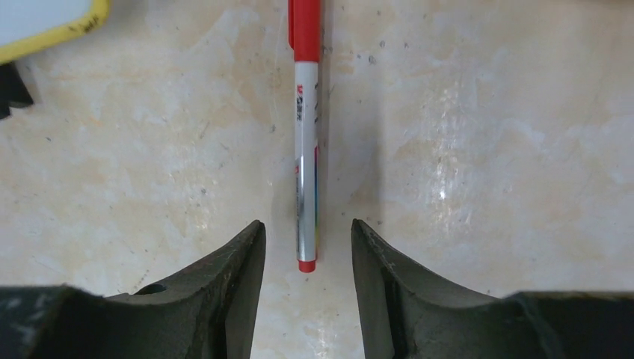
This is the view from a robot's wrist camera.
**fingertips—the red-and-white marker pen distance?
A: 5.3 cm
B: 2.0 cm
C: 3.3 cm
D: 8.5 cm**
D

